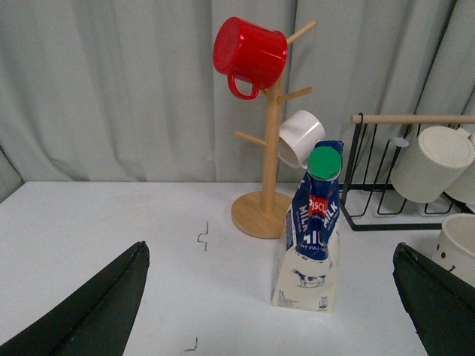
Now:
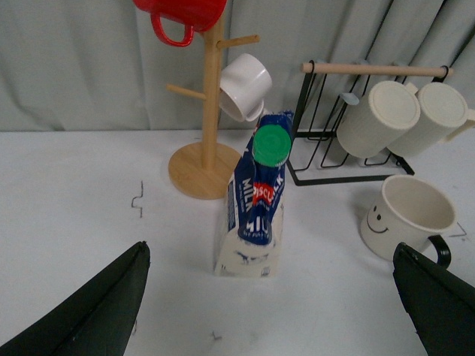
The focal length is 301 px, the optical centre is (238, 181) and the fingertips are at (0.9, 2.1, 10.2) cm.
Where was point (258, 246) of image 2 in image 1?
[315, 261]
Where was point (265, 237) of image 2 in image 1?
[322, 251]
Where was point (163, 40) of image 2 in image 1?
[235, 95]
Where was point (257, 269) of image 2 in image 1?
[315, 297]
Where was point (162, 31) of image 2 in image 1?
[235, 88]
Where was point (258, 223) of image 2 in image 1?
[314, 237]
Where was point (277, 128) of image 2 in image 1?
[329, 148]
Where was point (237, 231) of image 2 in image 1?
[295, 248]
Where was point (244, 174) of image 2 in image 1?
[301, 203]
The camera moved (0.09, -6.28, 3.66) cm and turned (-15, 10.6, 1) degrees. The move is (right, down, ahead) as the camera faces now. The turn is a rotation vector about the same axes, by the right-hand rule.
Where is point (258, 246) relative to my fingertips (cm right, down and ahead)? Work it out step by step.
In image 1: (315, 261)
Lens distortion: small
Corrected for the turn = (315, 261) rotated by (15, -10.6, -1) degrees = (257, 178)
Disparity in y = 178 - 246 = -68 px
Pixels from centre = 178 - 181 = -3 px
Depth = (focal length * move down - pixels from centre * move ahead) / disparity = (301 * (-6.28) - (-3) * 3.66) / (-68) = (-1890.28 - (-10.98)) / (-68) = -1879.3 / (-68) = 27.6 cm
Right of the camera = (x - centre x) * depth / focal length = (258 - 238) * 27.6 / 301 = 1.8 cm
Down from the camera = (y - centre y) * depth / focal length = (246 - 181) * 27.6 / 301 = 6.0 cm
Offset = (right, down, depth) - fingertips = (1.8, 6.0, 27.6) - (0.9, 2.1, 10.2) = (0.9, 3.9, 17.4) cm
Between the fingers? no
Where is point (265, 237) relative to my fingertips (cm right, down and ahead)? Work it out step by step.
In image 1: (322, 251)
Lens distortion: small
Corrected for the turn = (322, 251) rotated by (15, -10.6, -1) degrees = (263, 169)
Disparity in y = 169 - 237 = -68 px
Pixels from centre = 169 - 181 = -12 px
Depth = (focal length * move down - pixels from centre * move ahead) / disparity = (301 * (-6.28) - (-12) * 3.66) / (-68) = (-1890.28 - (-43.92)) / (-68) = -1846.36 / (-68) = 27.2 cm
Right of the camera = (x - centre x) * depth / focal length = (265 - 238) * 27.2 / 301 = 2.4 cm
Down from the camera = (y - centre y) * depth / focal length = (237 - 181) * 27.2 / 301 = 5.1 cm
Offset = (right, down, depth) - fingertips = (2.4, 5.1, 27.2) - (0.9, 2.1, 10.2) = (1.5, 3.0, 17.0) cm
Between the fingers? no
